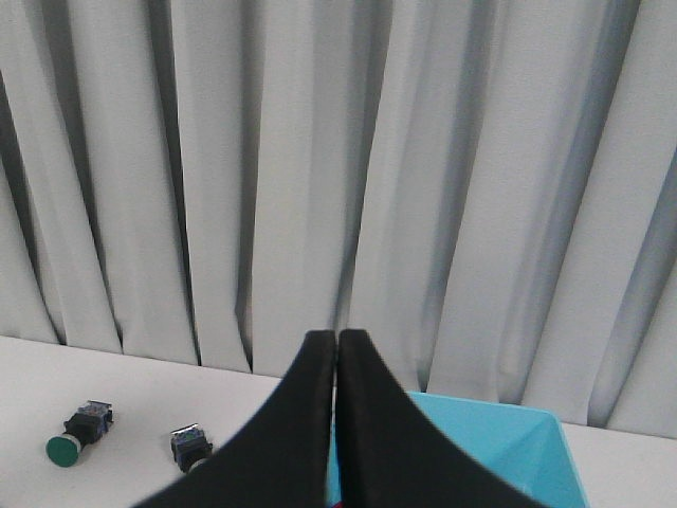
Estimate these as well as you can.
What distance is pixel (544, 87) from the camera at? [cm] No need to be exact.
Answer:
I'd estimate 50 centimetres.
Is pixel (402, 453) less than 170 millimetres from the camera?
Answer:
yes
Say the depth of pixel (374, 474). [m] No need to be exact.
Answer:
I'd estimate 0.06 metres.
